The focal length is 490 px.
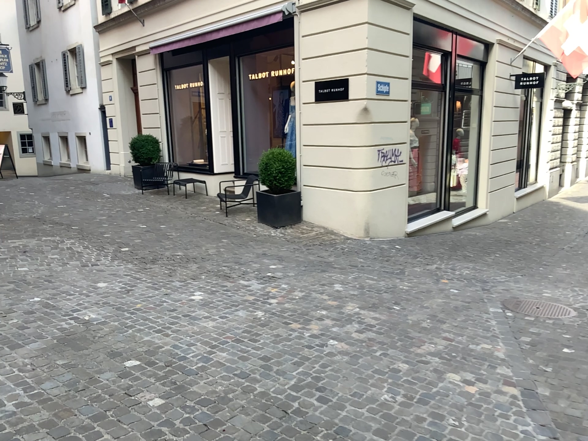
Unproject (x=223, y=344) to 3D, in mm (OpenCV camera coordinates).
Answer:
(-496, 927, 3676)

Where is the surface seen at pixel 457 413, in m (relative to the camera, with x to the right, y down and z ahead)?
(0.98, 1.12, 2.87)

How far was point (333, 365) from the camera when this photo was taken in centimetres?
343

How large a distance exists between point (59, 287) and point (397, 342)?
3.28m

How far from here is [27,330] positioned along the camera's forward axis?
12.2 ft

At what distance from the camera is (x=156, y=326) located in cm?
398

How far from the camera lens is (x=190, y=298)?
4758 millimetres

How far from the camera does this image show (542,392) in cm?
318

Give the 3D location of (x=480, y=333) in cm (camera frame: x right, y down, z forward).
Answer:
(168, 99, 432)

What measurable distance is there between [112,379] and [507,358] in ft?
9.36

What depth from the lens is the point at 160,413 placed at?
2.67 m

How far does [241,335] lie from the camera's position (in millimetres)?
3879

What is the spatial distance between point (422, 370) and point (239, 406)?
54.7 inches

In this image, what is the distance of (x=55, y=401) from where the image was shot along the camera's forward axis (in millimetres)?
2711

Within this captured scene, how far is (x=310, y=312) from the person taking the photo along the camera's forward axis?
4.55 meters
